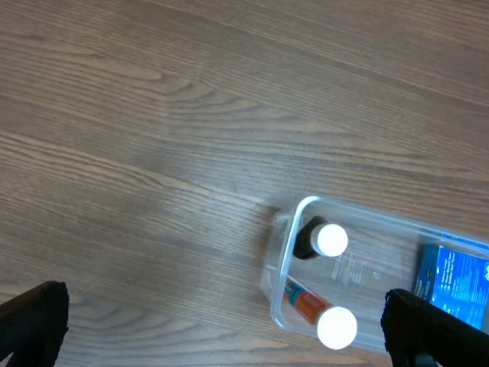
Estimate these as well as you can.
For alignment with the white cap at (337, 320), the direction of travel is right.
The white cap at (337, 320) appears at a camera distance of twenty-seven centimetres.
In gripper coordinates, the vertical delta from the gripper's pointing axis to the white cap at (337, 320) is fifteen centimetres down.
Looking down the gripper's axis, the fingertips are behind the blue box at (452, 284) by twenty-four centimetres.
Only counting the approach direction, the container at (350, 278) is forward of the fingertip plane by twenty-six centimetres.
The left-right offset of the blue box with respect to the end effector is twenty-eight centimetres right.
